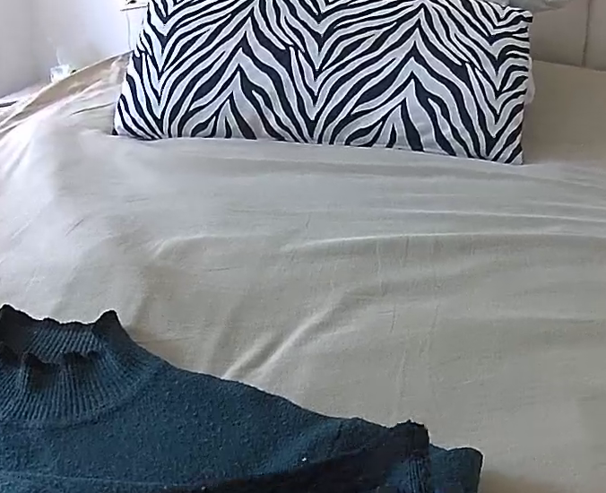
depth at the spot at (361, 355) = 309 millimeters.
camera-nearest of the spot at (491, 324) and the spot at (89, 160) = The spot at (491, 324).
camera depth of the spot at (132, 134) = 802 millimeters.
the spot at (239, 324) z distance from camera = 344 millimeters.
